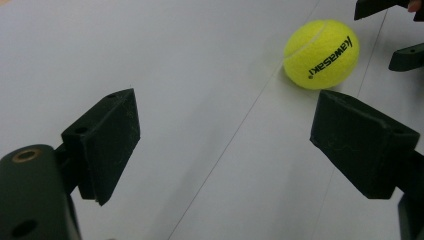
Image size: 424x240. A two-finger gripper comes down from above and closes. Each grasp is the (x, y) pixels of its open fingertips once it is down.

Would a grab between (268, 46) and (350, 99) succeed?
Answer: No

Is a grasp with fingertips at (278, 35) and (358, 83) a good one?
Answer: Yes

